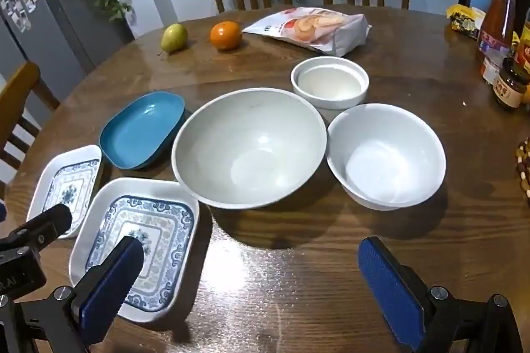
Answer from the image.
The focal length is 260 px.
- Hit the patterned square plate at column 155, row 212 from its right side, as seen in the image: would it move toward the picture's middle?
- no
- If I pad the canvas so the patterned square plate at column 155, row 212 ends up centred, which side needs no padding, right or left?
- right
